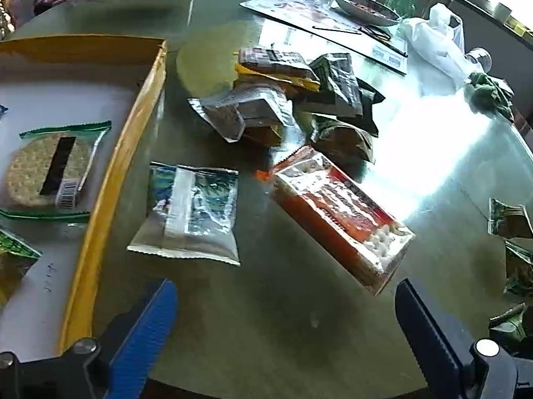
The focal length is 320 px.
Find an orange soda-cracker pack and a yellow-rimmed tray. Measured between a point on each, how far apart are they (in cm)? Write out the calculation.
Orange soda-cracker pack: at (312, 190), depth ≈ 22.6 cm
Yellow-rimmed tray: at (54, 80), depth ≈ 24.7 cm
Gap across the image ≈ 28.1 cm
Depth gap = 24.7 - 22.6 = 2.1 cm
Straight-line distance = √(gap across the image² + depth gap²) = √(28.1² + 2.1²) = 28.2 cm
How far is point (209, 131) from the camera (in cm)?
30.5
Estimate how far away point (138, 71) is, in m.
0.282
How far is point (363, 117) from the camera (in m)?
0.307
